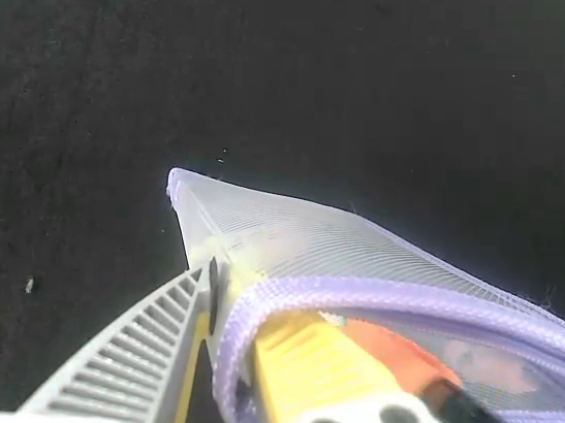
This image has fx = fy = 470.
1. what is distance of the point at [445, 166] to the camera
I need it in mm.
342 millimeters.
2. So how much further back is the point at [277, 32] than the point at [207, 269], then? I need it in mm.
191 millimeters.
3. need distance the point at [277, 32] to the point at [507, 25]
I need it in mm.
182 millimeters.
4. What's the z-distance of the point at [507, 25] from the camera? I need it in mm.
364 millimeters.
